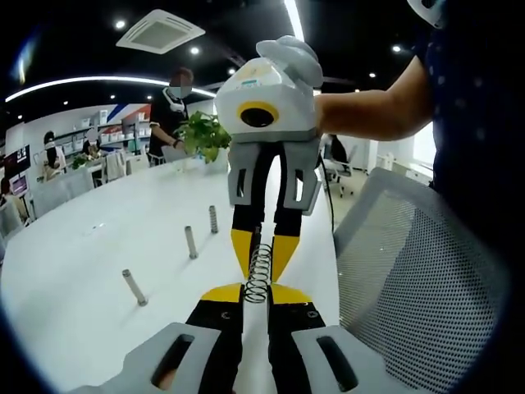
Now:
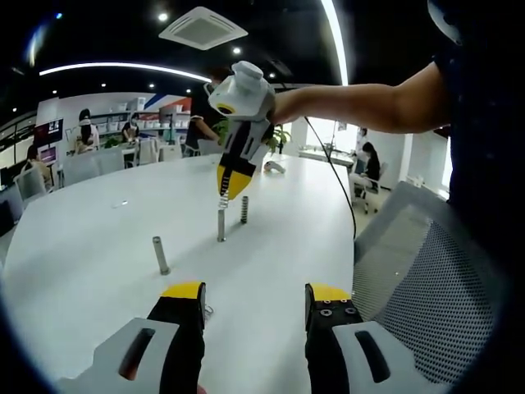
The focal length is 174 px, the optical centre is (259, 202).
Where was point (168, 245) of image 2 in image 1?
[142, 272]
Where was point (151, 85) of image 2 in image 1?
[112, 97]
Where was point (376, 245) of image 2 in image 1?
[356, 235]
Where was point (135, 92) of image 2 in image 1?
[97, 105]
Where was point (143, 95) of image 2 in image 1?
[105, 108]
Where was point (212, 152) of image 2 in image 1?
[176, 158]
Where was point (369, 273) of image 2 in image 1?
[353, 266]
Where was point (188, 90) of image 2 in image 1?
[148, 97]
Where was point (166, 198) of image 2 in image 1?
[135, 216]
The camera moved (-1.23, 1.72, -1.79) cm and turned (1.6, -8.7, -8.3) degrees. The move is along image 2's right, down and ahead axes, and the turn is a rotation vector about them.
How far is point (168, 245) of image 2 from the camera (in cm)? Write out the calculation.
In image 1: (142, 272)
Lens distortion: too large to triangulate
Estimated depth ≈ 26.9 cm
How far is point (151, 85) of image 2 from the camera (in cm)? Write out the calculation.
In image 1: (112, 97)
Lens distortion: too large to triangulate
Estimated depth ≈ 353.8 cm
